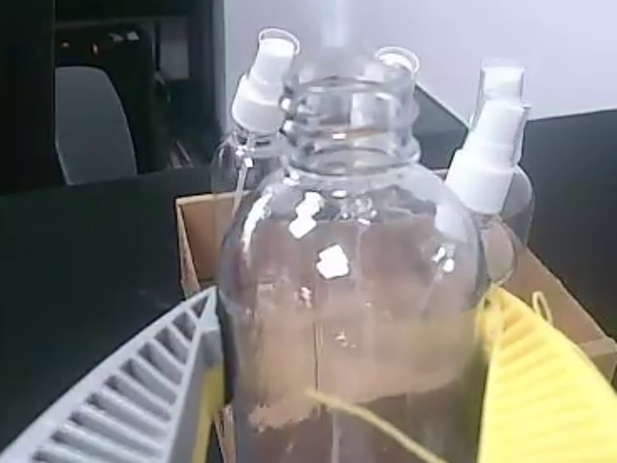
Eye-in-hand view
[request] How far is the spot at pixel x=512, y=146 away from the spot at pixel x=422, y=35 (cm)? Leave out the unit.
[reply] 120.7
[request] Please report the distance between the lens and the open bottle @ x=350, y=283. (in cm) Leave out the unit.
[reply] 10.8
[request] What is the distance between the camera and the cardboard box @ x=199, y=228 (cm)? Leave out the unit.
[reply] 37.4
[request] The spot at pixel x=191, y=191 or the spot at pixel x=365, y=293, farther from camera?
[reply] spot at pixel x=191, y=191
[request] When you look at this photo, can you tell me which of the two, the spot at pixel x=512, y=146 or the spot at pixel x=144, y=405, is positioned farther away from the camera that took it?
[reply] spot at pixel x=512, y=146
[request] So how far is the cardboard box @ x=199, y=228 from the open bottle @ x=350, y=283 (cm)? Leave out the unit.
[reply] 27.3
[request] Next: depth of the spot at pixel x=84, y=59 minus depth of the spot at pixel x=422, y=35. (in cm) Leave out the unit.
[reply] 34.4
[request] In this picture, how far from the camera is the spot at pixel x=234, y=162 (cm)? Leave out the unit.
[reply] 34.4
